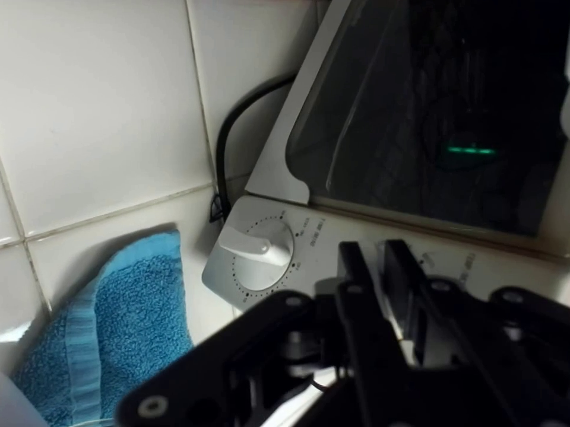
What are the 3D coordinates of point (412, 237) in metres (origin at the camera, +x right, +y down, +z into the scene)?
(0.056, 0.011, 0.188)

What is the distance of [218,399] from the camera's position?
0.087 m

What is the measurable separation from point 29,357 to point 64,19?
0.533ft

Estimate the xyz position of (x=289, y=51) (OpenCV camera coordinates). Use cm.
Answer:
(0.3, -11.4, 30.8)

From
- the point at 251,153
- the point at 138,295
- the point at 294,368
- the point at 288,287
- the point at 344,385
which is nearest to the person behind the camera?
the point at 344,385

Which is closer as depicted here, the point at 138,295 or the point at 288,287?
the point at 288,287

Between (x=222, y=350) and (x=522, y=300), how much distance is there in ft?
0.263

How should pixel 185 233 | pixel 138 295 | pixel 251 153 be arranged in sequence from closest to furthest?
pixel 138 295
pixel 185 233
pixel 251 153

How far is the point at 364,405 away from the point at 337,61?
0.835ft

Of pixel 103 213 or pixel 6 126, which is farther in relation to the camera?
pixel 103 213

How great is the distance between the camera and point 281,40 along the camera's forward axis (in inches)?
11.83

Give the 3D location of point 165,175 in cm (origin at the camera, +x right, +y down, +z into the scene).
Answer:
(-7.0, -2.2, 25.8)

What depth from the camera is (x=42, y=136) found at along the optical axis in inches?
8.23

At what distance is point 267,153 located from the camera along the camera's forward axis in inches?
10.70

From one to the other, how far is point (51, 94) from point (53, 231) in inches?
2.61

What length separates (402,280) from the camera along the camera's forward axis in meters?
0.139

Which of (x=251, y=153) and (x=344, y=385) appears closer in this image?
(x=344, y=385)

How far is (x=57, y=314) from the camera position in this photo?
22.7 cm

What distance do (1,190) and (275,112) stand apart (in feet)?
0.572

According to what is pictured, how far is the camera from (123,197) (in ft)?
0.794

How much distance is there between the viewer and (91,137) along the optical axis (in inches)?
8.83

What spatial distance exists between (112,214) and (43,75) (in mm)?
76

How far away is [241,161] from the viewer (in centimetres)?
29.6
